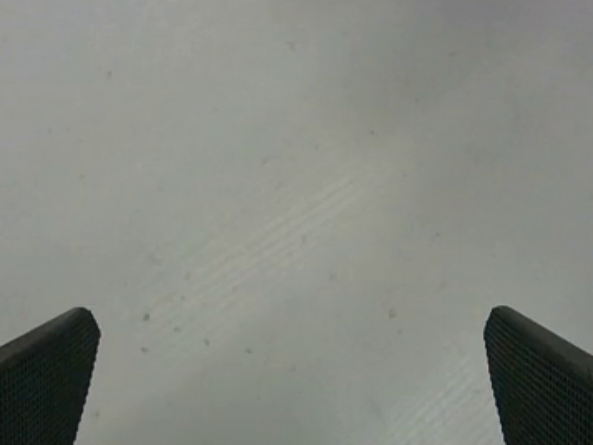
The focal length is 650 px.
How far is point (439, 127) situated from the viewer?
363mm

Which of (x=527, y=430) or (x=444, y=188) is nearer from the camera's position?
(x=527, y=430)

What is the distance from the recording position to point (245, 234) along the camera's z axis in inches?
13.15

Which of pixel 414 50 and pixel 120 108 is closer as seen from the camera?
pixel 120 108

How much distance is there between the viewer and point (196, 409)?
306mm

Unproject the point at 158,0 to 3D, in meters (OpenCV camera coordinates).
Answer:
(-0.077, -0.124, 0.370)

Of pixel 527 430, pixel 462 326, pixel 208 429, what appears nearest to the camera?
pixel 527 430

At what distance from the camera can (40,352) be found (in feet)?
0.398

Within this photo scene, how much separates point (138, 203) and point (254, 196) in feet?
0.195

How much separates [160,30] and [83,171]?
92 millimetres

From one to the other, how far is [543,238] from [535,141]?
0.188 ft

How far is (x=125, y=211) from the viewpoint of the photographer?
0.332 m

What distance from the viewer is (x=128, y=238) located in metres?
0.328

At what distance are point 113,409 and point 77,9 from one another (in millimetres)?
217

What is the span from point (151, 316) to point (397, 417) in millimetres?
130

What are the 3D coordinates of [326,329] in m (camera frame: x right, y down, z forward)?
(0.015, 0.054, 0.323)

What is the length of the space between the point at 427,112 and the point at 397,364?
14.3 centimetres

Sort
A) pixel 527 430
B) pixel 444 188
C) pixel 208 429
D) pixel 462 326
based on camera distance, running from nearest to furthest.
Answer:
1. pixel 527 430
2. pixel 208 429
3. pixel 462 326
4. pixel 444 188

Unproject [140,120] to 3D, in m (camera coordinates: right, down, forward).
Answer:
(-0.082, -0.054, 0.348)

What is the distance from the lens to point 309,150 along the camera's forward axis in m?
0.352

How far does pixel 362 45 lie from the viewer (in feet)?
1.228

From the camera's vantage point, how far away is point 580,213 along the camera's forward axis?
35.5 cm
